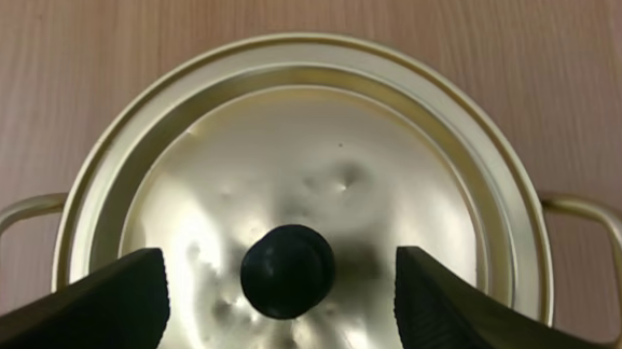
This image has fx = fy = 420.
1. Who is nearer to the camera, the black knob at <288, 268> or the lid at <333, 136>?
the black knob
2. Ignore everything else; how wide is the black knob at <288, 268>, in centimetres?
3.1 centimetres
